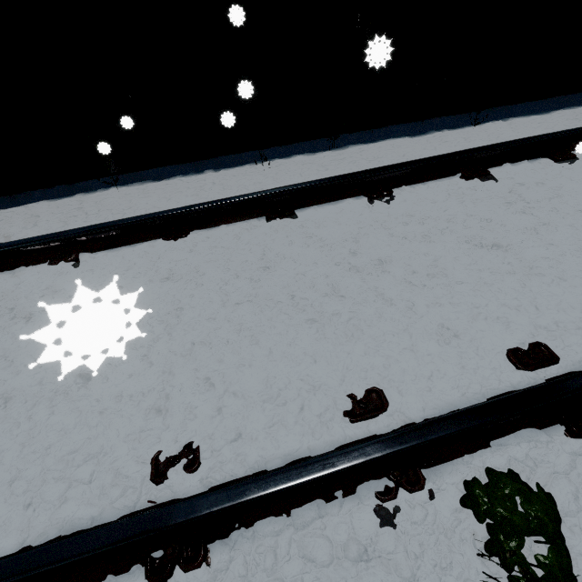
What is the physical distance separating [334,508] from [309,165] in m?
3.06

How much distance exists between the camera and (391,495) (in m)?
1.12

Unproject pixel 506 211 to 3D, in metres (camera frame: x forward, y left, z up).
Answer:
(2.39, -1.77, 0.65)

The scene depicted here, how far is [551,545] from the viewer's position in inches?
37.0

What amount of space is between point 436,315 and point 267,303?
3.35 ft

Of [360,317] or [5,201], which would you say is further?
[5,201]

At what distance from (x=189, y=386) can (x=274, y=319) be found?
605mm

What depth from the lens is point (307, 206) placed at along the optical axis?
261 cm

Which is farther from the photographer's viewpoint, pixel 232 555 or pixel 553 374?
pixel 553 374

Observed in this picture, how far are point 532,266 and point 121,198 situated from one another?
367 cm

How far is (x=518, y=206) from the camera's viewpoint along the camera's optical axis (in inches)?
94.2

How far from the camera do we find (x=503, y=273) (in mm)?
1912

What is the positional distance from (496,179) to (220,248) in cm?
260

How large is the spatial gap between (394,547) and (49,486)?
141 centimetres

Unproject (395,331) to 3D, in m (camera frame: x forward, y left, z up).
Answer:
(1.65, -0.59, -0.23)

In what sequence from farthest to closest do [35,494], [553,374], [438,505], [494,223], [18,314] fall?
[494,223]
[18,314]
[553,374]
[35,494]
[438,505]

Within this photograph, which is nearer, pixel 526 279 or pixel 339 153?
pixel 526 279

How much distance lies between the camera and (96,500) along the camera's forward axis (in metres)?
1.21

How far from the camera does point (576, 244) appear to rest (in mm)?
2061

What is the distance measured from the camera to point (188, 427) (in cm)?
137

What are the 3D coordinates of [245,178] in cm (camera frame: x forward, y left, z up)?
(315, 50, 121)

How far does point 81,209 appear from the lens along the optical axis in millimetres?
2910

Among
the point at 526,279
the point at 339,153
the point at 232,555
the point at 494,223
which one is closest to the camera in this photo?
the point at 232,555
